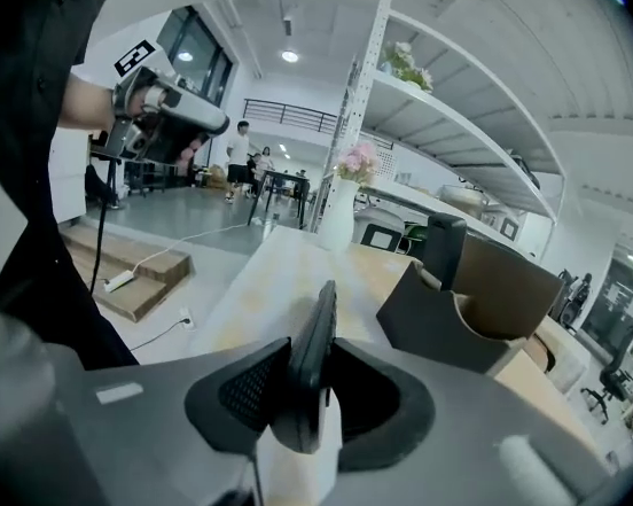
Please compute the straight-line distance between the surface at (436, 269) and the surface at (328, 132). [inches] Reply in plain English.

The distance is about 271.3 inches.

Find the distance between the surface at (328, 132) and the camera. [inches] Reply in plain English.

Approximately 217.3 inches.

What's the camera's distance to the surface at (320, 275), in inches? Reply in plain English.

The camera is 13.5 inches from the surface at (320, 275).

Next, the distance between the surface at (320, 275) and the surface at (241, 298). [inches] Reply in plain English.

Roughly 6.6 inches in a straight line.

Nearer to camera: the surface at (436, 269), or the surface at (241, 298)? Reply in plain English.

The surface at (436, 269) is closer to the camera.

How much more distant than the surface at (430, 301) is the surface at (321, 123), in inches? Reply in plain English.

My estimate is 205.4 inches.

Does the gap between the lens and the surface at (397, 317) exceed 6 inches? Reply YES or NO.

YES

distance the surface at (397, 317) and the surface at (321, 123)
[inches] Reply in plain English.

The distance is about 276.1 inches.

